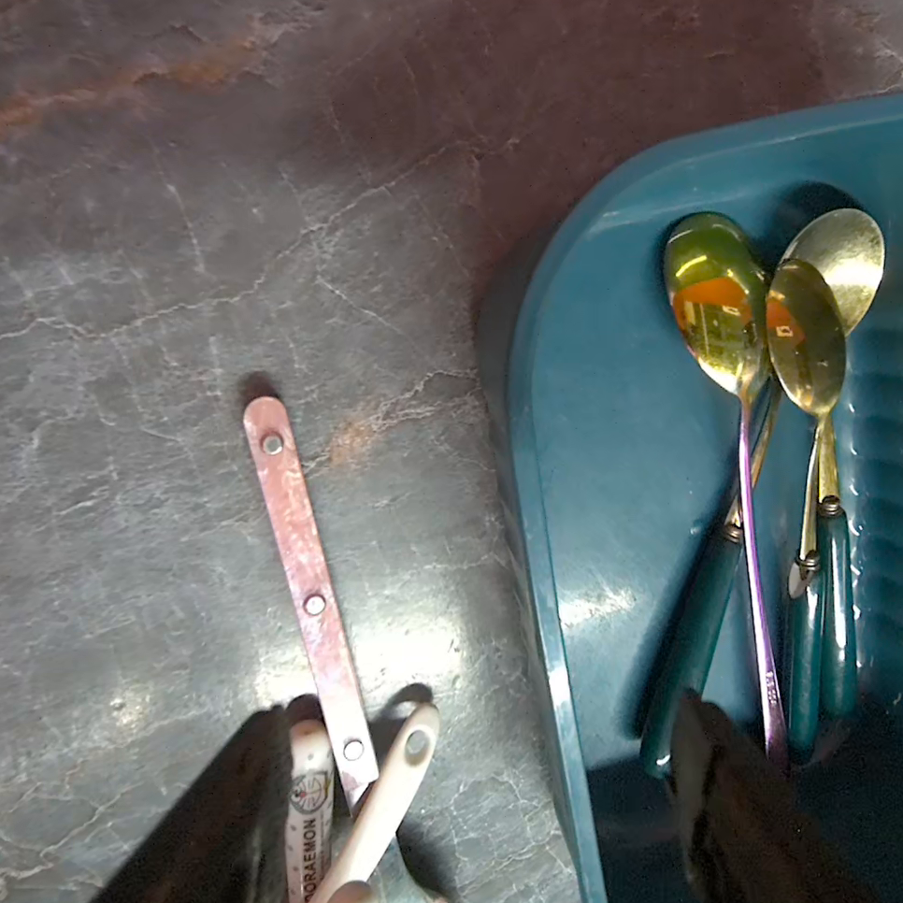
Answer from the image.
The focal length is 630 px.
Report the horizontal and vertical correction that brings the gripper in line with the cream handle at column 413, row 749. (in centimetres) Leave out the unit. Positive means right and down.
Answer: -2.3, 10.1
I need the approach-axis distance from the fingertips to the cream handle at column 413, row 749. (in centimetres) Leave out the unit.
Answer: 6.8
